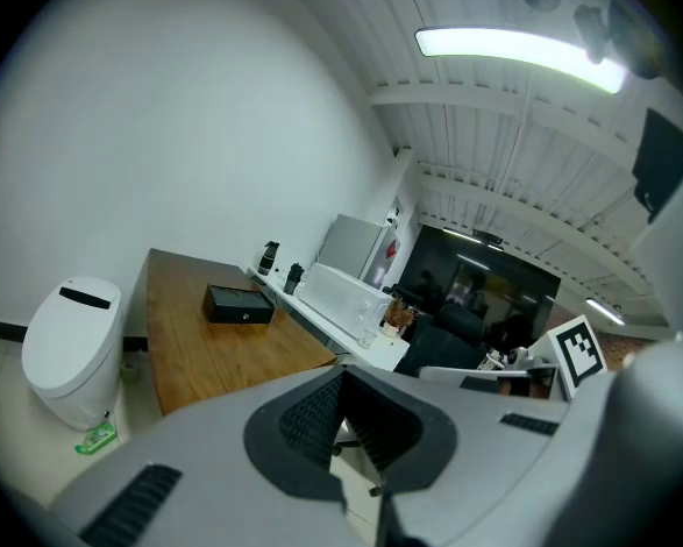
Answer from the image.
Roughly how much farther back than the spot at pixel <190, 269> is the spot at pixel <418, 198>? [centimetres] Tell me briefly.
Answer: Looks like 201.8 cm.
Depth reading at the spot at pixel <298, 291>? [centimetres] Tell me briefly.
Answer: 116.6 cm from the camera.
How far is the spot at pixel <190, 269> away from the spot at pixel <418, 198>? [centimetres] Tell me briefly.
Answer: roughly 317.7 cm
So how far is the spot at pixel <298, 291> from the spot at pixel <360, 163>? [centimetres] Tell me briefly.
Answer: About 148.1 cm, straight-line.
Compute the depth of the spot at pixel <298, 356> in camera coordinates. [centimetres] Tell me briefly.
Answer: Roughly 56.3 cm.
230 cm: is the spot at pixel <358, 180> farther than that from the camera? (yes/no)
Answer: no
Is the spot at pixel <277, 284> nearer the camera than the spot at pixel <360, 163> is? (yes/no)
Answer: yes
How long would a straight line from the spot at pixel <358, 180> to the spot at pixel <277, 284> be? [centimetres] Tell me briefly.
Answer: I'd say 141.1 cm.
